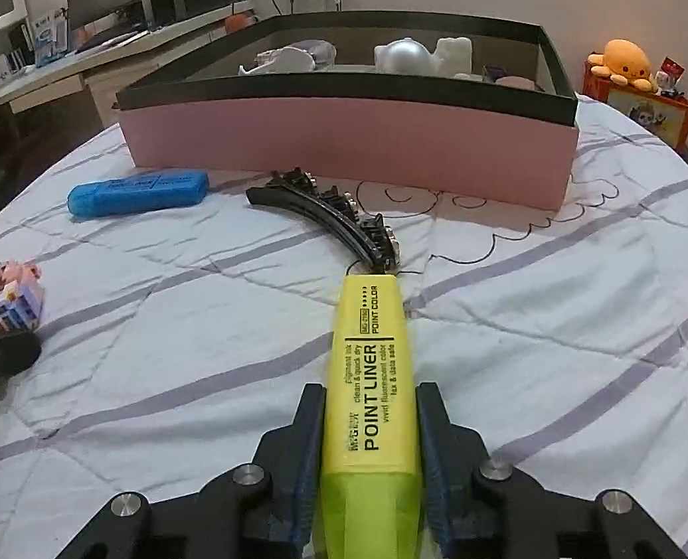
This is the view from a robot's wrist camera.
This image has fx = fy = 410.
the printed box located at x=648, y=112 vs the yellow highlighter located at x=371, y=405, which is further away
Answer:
printed box
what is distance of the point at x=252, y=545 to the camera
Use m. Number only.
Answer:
0.06
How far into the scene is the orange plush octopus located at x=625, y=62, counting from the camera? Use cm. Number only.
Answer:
77
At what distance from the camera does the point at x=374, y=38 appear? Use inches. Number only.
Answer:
14
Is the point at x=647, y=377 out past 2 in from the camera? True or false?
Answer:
true
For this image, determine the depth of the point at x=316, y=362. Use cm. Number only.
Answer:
13
